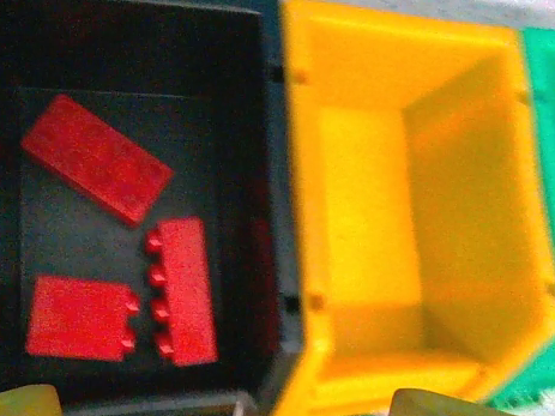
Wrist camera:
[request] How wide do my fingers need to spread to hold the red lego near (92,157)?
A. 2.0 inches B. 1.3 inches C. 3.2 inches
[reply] B
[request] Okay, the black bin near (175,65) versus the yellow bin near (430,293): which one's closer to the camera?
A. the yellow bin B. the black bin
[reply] B
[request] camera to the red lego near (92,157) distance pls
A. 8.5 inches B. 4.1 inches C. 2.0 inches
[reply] A
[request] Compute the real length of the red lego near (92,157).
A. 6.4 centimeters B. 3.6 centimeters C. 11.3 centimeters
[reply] A
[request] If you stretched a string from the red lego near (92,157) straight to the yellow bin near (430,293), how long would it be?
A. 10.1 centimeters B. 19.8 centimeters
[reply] B
